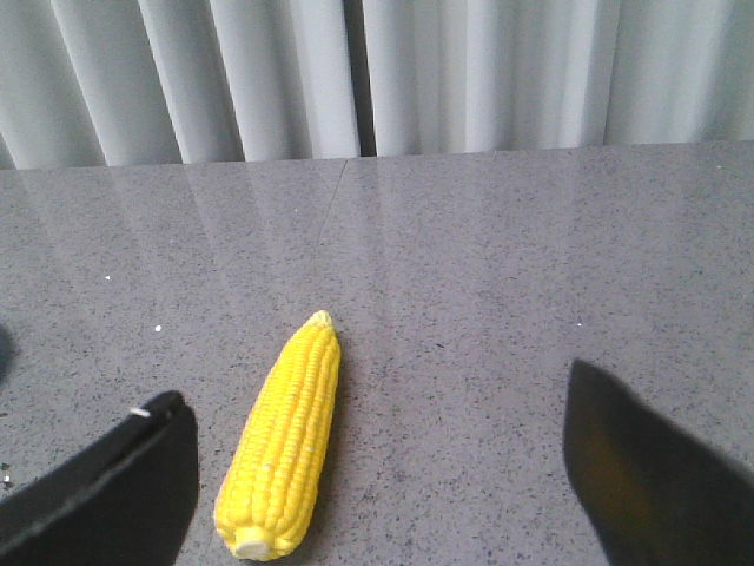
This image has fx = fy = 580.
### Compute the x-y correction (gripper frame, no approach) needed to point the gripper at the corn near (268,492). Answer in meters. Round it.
You'd move 0.06 m left and 0.13 m down.

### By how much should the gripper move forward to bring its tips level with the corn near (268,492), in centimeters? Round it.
That'd be 13 cm.

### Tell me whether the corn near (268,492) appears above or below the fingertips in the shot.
The corn near (268,492) appears below the fingertips in the shot.

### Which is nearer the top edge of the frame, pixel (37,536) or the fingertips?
The fingertips are closer to the top edge than pixel (37,536).

